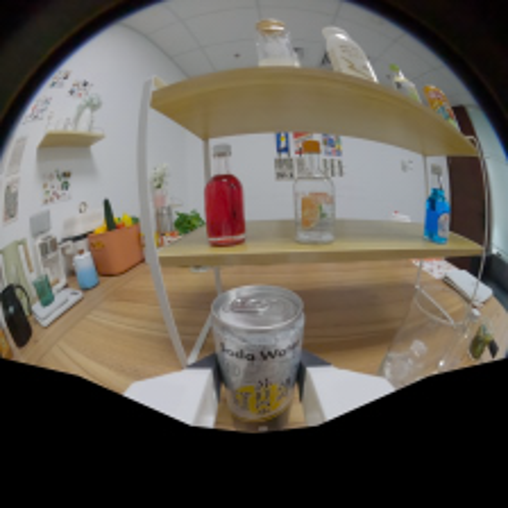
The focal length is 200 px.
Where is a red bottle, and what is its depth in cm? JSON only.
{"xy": [223, 193], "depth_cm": 17.0}
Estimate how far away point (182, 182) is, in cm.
182.3
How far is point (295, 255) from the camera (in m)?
0.16
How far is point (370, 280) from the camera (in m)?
0.43
